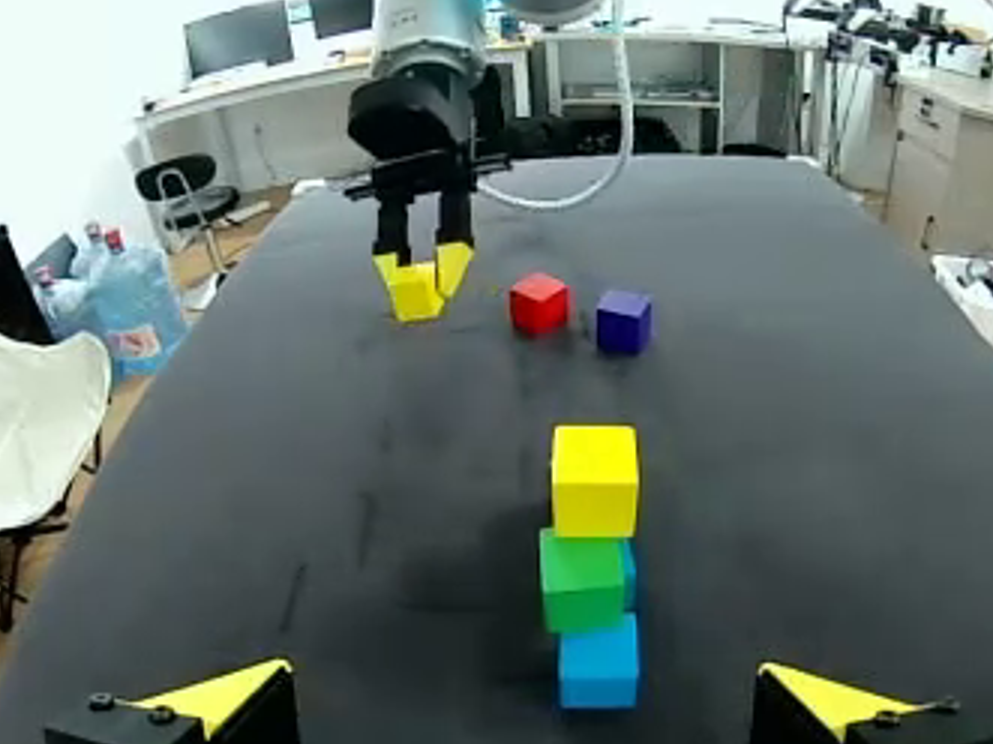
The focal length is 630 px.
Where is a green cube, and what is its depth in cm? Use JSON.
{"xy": [583, 571], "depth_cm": 23.0}
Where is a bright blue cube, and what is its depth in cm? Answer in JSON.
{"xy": [601, 655], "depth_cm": 23.3}
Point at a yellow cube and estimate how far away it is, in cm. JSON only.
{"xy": [595, 457], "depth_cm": 23.2}
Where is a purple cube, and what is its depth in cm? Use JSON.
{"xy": [622, 310], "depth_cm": 41.1}
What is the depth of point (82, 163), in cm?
203.4
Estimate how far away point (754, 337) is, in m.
0.434
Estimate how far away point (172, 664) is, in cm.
27.0
